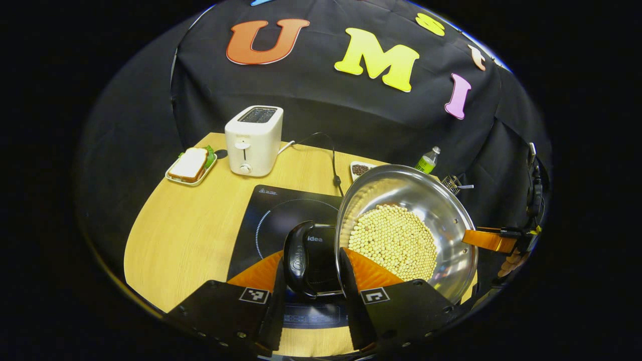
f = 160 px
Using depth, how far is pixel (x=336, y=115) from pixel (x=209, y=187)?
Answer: 55.0 cm
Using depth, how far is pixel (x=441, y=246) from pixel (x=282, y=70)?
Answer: 72.6 cm
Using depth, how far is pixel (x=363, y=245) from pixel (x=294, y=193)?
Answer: 21.4 cm
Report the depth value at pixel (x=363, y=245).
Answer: 18.0 cm
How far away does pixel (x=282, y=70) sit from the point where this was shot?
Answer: 43.4 cm
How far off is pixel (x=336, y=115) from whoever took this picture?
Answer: 60.8 cm
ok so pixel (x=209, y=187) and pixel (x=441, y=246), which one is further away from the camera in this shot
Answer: pixel (x=209, y=187)
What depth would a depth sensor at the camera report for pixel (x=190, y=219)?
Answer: 25.8 cm
